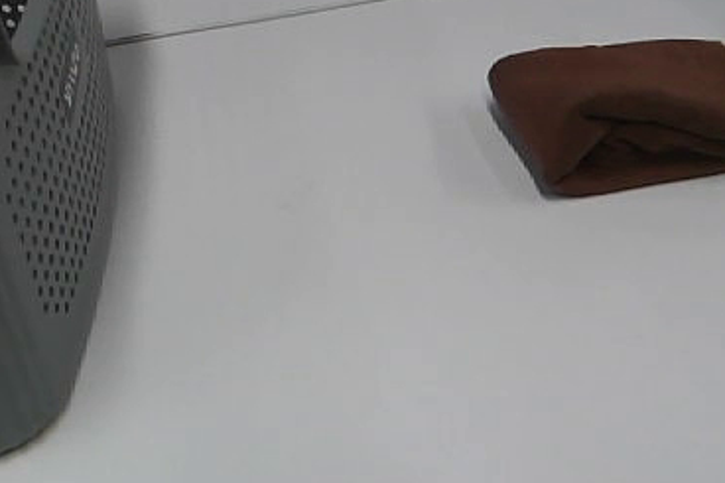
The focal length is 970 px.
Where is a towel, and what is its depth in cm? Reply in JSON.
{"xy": [619, 117], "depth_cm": 53.0}
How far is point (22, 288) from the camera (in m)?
0.400
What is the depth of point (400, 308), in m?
0.503
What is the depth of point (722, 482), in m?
0.423
